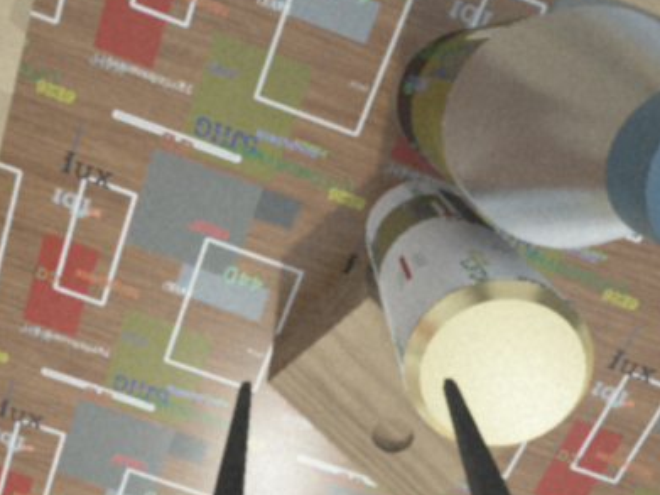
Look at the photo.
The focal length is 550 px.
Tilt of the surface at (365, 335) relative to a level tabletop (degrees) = 0
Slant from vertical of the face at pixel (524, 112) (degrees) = 26
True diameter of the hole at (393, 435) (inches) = 0.8
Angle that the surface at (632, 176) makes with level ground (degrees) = 90
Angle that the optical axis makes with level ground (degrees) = 71
